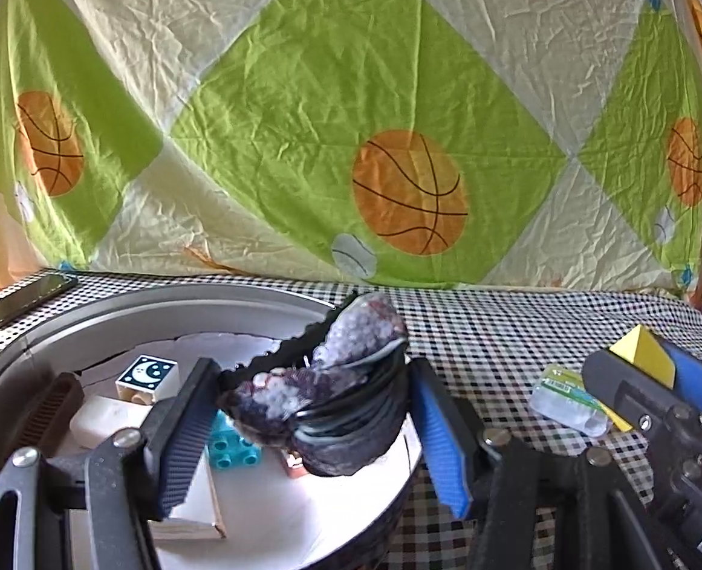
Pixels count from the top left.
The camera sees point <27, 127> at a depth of 0.341 meters.
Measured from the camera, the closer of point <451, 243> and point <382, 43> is point <382, 43>.
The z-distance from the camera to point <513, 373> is 0.325 meters.
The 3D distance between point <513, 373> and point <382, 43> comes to 0.390 meters.
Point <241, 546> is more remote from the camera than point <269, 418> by 0.045 meters.
